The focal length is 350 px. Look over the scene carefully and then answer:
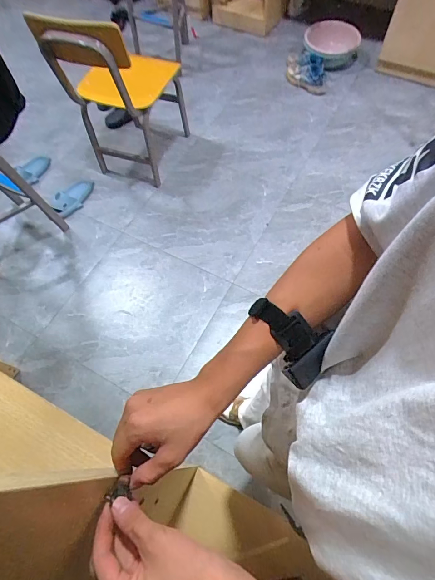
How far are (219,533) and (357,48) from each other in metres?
2.199

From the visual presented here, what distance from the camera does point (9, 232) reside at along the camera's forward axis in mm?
1687

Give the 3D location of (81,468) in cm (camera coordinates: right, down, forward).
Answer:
(-20.9, 27.4, 53.3)

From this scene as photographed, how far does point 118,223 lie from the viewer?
1.602m

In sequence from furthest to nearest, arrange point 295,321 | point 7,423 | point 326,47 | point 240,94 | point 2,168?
point 240,94 → point 326,47 → point 2,168 → point 7,423 → point 295,321

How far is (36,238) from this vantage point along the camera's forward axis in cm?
161.6

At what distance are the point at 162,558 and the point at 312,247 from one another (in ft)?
1.025

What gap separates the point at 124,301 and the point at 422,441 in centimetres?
131.9

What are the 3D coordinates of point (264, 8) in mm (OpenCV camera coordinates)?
(241, -1428, 1759)

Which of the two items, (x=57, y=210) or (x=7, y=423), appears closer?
(x=7, y=423)

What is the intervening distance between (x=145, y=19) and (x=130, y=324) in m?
1.717

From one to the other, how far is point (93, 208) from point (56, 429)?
130.5cm

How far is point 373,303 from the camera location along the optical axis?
0.295 m

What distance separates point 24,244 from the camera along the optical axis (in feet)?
5.283

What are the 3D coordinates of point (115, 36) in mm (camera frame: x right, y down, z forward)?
(-340, -847, 1155)

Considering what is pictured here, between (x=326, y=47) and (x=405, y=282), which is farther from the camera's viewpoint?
(x=326, y=47)

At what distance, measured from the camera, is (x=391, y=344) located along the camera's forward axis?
293 mm

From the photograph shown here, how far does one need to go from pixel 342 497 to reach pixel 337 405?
101mm

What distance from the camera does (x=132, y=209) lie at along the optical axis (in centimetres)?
162.7

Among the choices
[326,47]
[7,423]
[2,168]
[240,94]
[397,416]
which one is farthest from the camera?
[240,94]

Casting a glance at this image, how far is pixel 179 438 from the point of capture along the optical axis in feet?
1.081

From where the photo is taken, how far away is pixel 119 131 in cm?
181.8

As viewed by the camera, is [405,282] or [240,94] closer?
[405,282]
